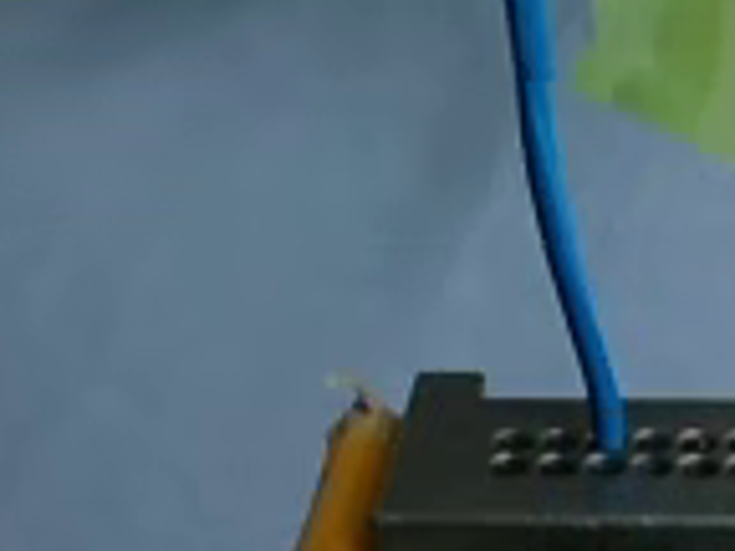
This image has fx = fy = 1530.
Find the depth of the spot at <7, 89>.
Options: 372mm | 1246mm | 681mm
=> 681mm
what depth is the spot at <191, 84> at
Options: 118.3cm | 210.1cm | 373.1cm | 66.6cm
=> 66.6cm
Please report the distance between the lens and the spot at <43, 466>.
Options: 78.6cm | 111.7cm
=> 78.6cm
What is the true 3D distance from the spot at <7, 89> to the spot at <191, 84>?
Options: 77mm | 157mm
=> 77mm
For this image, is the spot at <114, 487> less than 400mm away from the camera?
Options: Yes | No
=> No
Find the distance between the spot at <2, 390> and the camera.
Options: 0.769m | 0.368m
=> 0.769m
